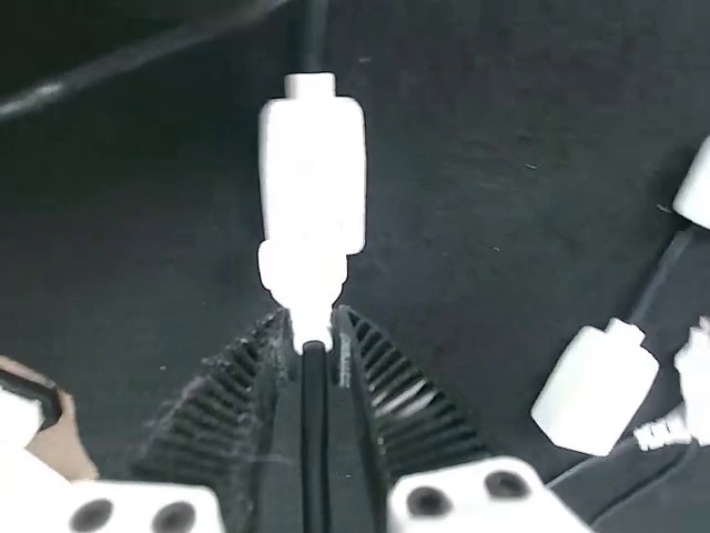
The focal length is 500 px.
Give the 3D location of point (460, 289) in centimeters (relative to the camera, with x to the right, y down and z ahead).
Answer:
(4.4, 1.2, 20.0)

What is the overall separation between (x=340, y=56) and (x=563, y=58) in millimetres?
74

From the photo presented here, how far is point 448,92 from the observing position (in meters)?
0.168

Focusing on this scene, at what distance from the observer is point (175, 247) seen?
0.181 m

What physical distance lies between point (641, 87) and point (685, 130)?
26mm

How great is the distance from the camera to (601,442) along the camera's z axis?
21.4 cm

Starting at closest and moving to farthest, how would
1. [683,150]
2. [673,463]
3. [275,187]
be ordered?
1. [275,187]
2. [683,150]
3. [673,463]

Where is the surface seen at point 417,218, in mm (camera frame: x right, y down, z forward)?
(25, -15, 185)

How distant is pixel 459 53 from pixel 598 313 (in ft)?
0.403

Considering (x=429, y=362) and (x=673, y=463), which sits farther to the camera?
(x=673, y=463)

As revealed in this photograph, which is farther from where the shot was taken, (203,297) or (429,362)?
(429,362)

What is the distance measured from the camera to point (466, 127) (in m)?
0.174

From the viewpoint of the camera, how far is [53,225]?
0.570ft

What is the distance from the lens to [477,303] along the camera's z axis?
8.02 inches

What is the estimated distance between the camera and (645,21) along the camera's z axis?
16.6 centimetres

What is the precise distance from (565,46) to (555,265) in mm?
81

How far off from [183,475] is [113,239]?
0.120m

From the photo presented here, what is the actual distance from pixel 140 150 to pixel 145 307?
5.9 centimetres

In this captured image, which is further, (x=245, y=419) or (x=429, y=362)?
(x=429, y=362)

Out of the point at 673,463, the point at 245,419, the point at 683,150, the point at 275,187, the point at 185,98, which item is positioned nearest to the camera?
the point at 245,419

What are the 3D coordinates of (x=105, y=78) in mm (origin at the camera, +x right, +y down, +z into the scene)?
(-75, -56, 157)

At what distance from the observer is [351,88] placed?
16.5 centimetres

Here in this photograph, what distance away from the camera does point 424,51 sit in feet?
0.533
